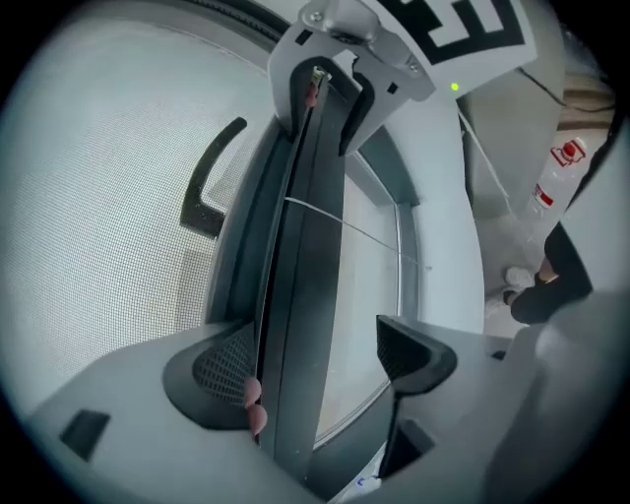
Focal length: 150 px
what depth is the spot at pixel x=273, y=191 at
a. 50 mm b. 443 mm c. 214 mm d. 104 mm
d
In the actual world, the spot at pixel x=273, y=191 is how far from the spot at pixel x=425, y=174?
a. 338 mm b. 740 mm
b
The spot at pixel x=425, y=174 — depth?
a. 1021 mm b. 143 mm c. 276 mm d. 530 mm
d
